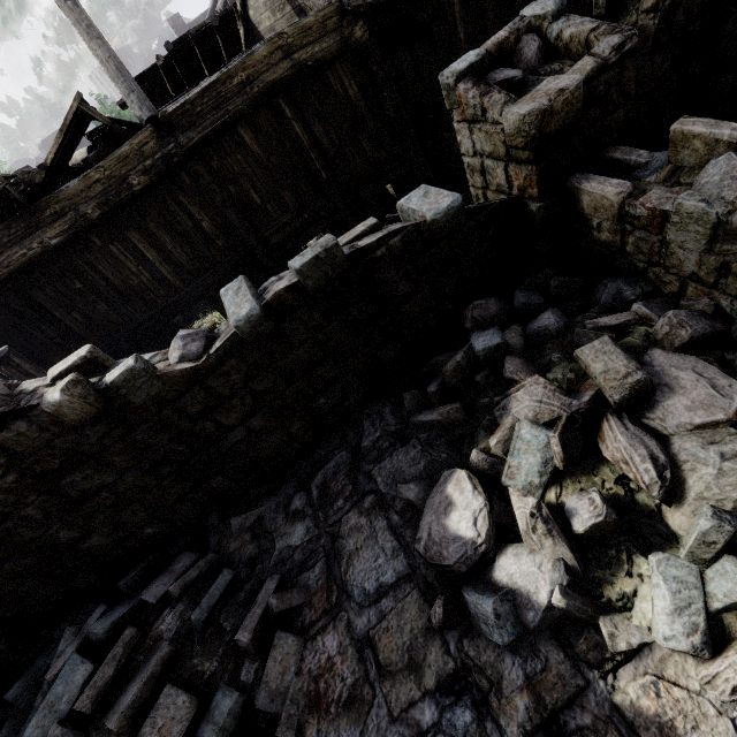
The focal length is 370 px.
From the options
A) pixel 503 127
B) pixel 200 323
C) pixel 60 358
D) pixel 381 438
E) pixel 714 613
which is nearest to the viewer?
pixel 714 613

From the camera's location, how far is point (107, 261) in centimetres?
830

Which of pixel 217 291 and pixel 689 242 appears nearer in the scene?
pixel 689 242

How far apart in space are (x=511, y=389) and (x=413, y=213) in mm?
2313

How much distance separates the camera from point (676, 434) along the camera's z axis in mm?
3008

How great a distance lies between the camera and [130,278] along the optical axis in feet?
28.3

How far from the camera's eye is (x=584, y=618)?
9.53 ft

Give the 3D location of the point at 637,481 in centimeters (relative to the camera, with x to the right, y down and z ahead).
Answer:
(209, 88, 286)

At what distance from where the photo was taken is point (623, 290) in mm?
4129

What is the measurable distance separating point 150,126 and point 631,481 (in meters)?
9.91

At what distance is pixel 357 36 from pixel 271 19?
4.92 m

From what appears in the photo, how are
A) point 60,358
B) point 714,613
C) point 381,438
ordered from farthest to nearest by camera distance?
1. point 60,358
2. point 381,438
3. point 714,613

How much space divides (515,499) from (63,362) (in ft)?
15.8

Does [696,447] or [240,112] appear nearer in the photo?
[696,447]

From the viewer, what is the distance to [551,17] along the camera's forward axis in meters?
4.05

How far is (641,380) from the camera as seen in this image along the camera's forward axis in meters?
3.08

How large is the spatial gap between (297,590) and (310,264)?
3528 millimetres

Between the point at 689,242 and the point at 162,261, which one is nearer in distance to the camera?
the point at 689,242

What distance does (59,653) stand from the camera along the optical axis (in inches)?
162

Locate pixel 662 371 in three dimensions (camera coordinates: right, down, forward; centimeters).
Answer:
(257, 3, 321)

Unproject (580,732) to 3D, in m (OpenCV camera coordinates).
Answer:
(1.51, 2.58, 2.61)

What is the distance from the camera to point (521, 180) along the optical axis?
14.1 ft

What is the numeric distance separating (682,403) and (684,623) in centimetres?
160
